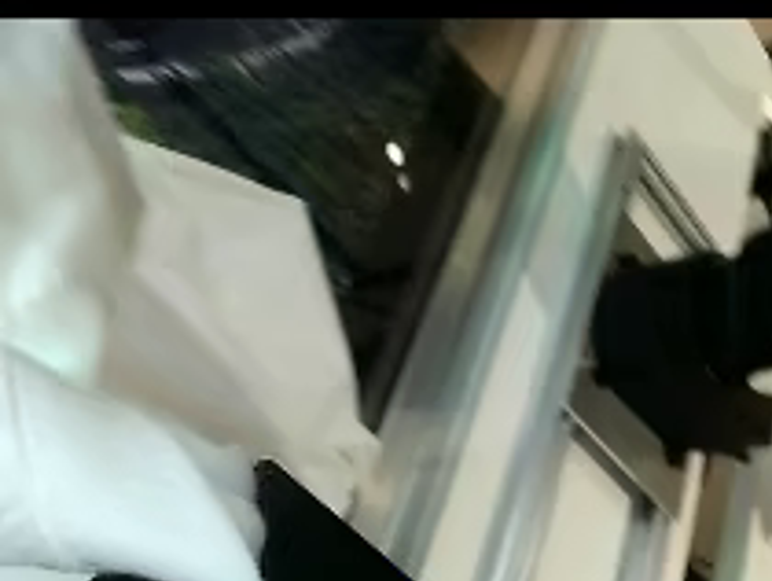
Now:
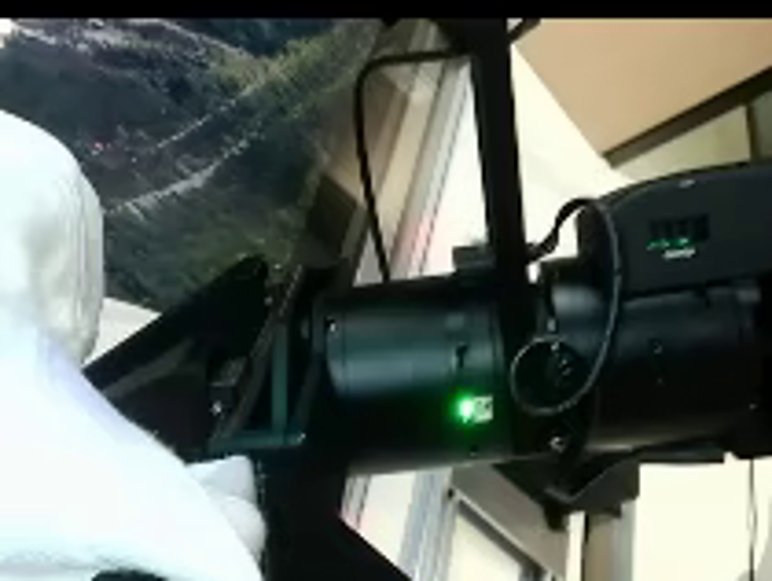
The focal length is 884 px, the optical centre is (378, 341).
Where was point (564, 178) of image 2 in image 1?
[729, 78]
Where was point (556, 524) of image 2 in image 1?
[676, 461]
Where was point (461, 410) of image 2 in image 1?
moved
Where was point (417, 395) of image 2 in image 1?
moved
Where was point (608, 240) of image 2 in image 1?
moved
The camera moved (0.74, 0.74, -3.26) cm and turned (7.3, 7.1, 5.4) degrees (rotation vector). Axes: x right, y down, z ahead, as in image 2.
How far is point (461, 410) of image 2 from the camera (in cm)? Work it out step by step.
Same point in image 1: it moved, so can't triangulate
Depth by eye ~ 24.0 cm
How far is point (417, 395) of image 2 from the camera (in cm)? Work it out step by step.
Same point in image 1: it moved, so can't triangulate
Depth by eye ~ 23.9 cm
